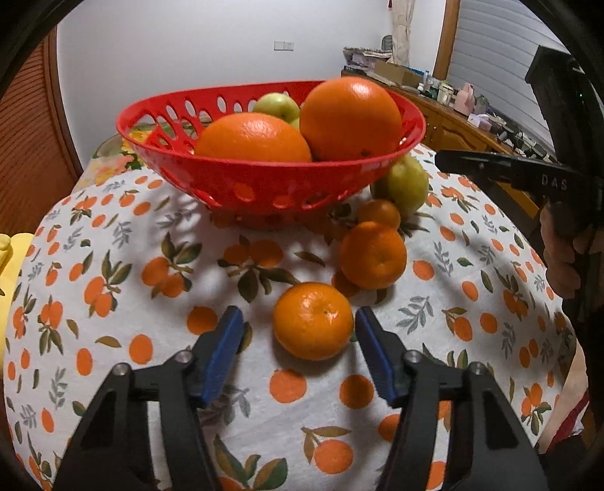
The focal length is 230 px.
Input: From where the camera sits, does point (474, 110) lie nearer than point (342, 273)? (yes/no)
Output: No
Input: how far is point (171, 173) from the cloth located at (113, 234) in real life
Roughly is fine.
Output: 14 centimetres
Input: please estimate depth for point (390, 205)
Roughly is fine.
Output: 17 centimetres
